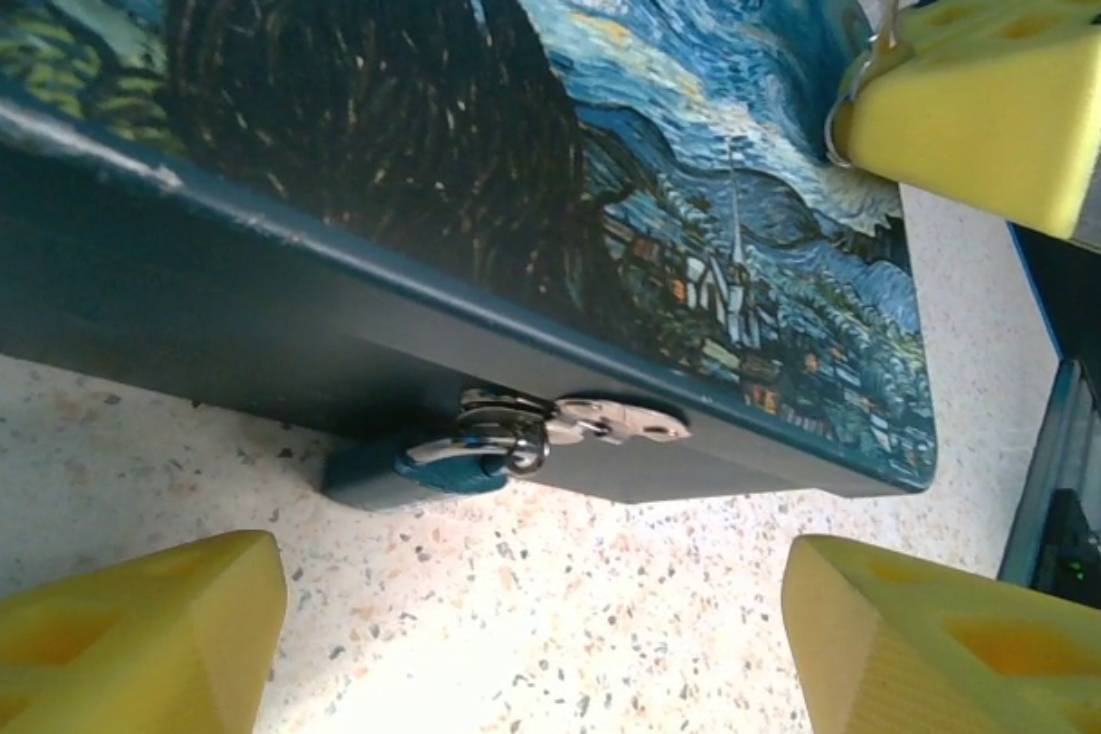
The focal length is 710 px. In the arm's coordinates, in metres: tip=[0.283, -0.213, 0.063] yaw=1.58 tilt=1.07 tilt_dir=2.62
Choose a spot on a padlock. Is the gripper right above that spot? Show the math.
Padlock: at (418, 463)
Spot straight below the gripper: (337, 576)
Offset right in the picture ≈ -0.004 m
Offset up in the picture ≈ 0.016 m
Picture right, in the arm's axes = (cos(yaw), sin(yaw)) = (cos(1.58), sin(1.58)) = (-0.009, 1.000)
Picture up, in the arm's axes = (-sin(yaw), cos(yaw)) = (-1.000, -0.009)
Move = offset right × picture right + offset up × picture up = -0.004 × (-0.009, 1.000) + 0.016 × (-1.000, -0.009) = (-0.016, -0.004) m
Goal = tip + move = (0.283, -0.213) + (-0.016, -0.004) = (0.267, -0.217) m
Distance to move = √((-0.016)² + (-0.004)²) = 0.016 m
Lined up (within 0.02 m)? 0.016 < 0.02, so yes
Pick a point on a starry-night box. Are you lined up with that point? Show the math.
Starry-night box: at (539, 114)
Spot straight below the gripper: (337, 576)
Offset right in the picture ≈ -0.020 m (measured parallel to the ground, though from here the point appears right of the landing spot)
Offset up in the picture ≈ 0.050 m
Picture right, in the arm's axes = (cos(yaw), sin(yaw)) = (cos(1.58), sin(1.58)) = (-0.009, 1.000)
Picture up, in the arm's axes = (-sin(yaw), cos(yaw)) = (-1.000, -0.009)
Move = offset right × picture right + offset up × picture up = -0.020 × (-0.009, 1.000) + 0.050 × (-1.000, -0.009) = (-0.050, -0.020) m
Goal = tip + move = (0.283, -0.213) + (-0.050, -0.020) = (0.233, -0.233) m
Distance to move = √((-0.050)² + (-0.020)²) = 0.054 m
Lined up (within 0.02 m)? 0.054 ≥ 0.02, so no
